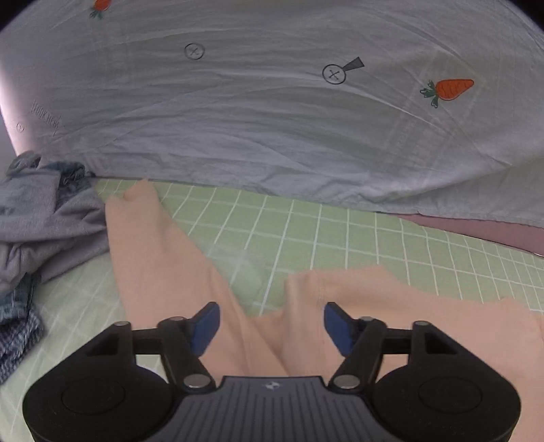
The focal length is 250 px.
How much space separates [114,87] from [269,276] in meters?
0.409

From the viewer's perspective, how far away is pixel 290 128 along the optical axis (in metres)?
0.311

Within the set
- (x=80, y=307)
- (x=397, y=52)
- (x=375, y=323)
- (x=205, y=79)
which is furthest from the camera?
(x=205, y=79)

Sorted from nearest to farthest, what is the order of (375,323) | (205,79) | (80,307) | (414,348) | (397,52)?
(414,348) → (375,323) → (397,52) → (80,307) → (205,79)

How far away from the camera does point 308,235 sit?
304mm

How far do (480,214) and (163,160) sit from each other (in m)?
0.521

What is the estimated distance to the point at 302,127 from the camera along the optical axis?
30.4cm

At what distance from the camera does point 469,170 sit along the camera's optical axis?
25.6 cm

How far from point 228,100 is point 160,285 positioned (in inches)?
10.13

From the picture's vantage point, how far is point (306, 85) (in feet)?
0.863

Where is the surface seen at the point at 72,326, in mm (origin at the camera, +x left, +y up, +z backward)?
(221, -88, -206)

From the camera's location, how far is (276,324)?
225 millimetres

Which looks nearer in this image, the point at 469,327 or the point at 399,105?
the point at 469,327

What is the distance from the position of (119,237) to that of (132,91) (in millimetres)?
248

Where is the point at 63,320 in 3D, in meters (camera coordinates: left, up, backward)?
(0.240, -0.084, -0.209)

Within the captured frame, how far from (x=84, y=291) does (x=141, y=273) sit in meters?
0.081

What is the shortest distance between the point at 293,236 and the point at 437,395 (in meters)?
0.260

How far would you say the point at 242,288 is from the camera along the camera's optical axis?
25.1cm

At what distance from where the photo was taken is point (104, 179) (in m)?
0.405

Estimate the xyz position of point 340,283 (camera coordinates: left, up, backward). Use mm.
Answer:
(-71, -37, -253)

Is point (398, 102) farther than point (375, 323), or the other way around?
point (398, 102)

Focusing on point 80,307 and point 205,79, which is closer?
point 80,307

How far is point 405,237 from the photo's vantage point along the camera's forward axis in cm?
30.3
